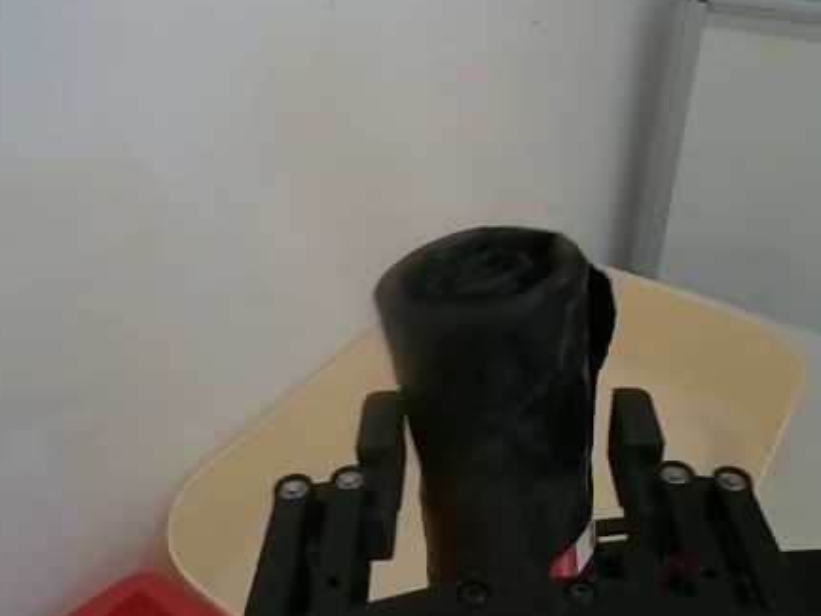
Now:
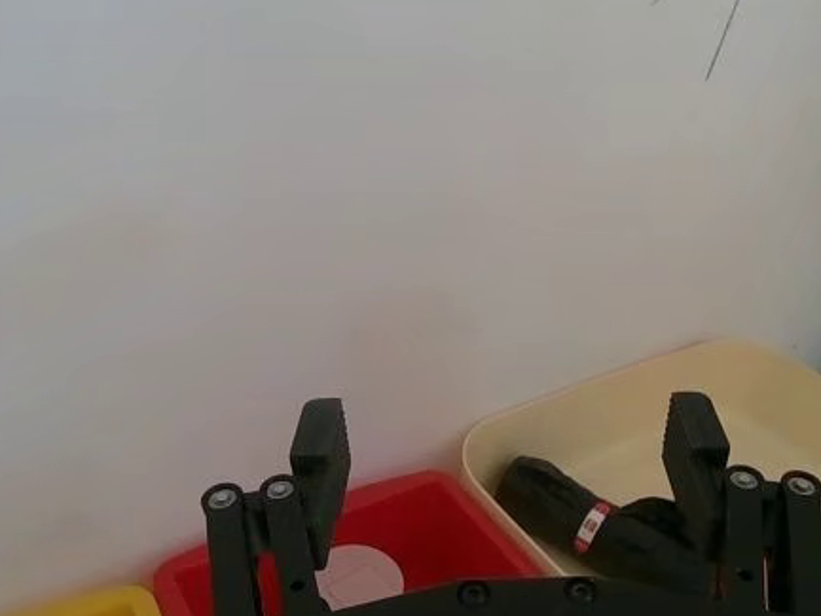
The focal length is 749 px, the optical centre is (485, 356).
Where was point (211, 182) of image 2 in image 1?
out of view
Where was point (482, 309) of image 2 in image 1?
[119, 345]
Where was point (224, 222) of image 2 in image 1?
out of view
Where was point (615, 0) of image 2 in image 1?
out of view
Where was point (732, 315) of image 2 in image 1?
[489, 219]
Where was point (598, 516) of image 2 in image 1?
hidden
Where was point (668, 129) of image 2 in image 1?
[311, 20]
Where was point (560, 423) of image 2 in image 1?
[309, 427]
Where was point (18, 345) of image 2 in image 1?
out of view
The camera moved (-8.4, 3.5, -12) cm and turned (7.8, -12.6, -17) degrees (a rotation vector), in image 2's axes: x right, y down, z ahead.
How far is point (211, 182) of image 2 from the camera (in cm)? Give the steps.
Match in image 1: out of view, so can't triangulate
Depth ≈ 31.3 cm
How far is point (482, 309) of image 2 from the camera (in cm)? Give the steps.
Match in image 1: (119, 345)
Lens distortion: small
Corrected for the turn = (119, 345) rotated by (-7.8, 12.6, 17) degrees = (307, 368)
Shift in x = 307 − 482 = -175 px
Pixels from centre = 307 − 485 = -178 px
Depth = (focal length × move right − pixels from centre × move ahead) / shift = (749 × (-8.4) − (-178) × (-12)) / (-175) = (-6291.6 − 2136) / (-175) = -8427.6 / (-175) = 48.2 cm
